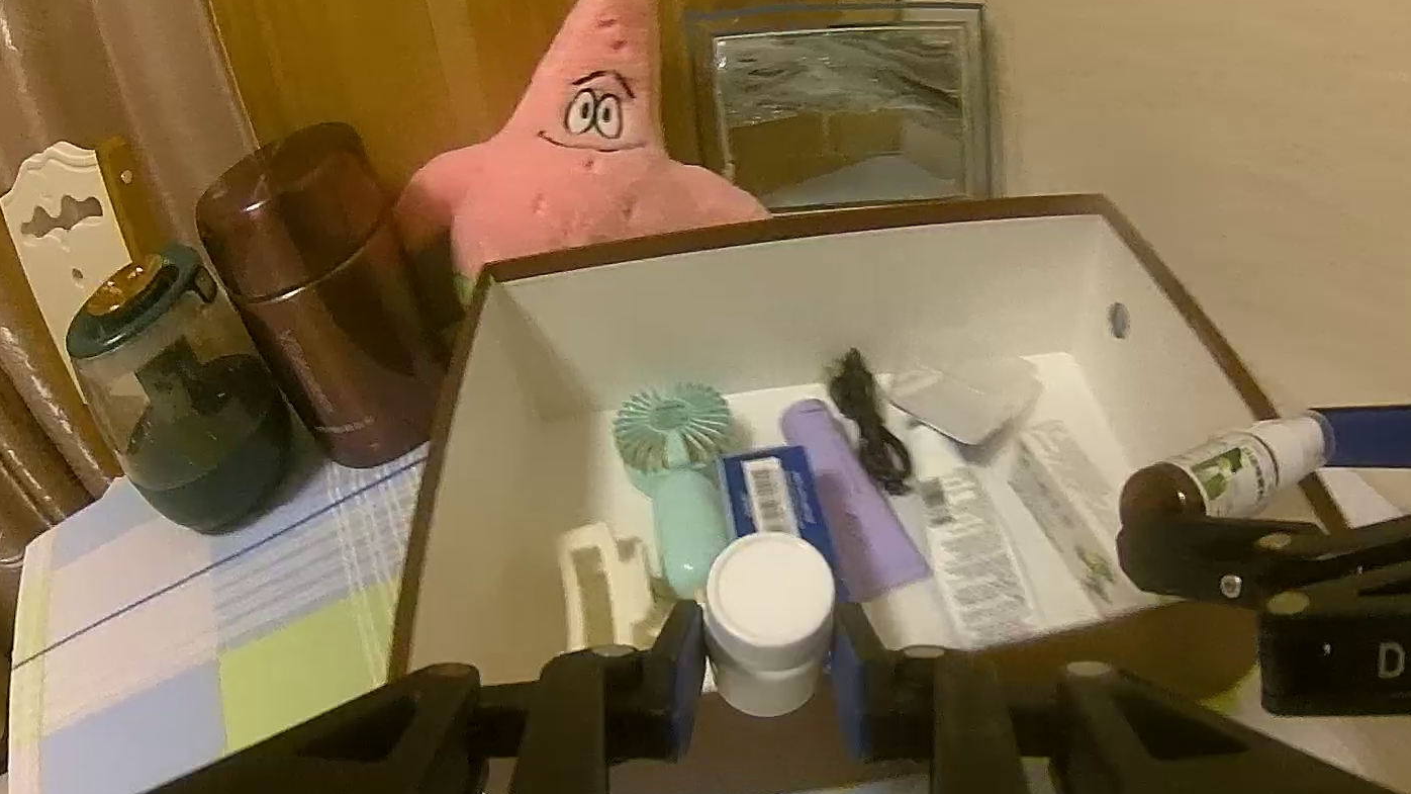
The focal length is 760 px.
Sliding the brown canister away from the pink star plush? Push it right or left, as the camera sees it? left
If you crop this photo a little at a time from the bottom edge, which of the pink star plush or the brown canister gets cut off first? the brown canister
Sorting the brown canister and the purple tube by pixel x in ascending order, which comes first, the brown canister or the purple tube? the brown canister
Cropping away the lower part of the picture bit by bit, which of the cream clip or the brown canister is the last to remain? the brown canister
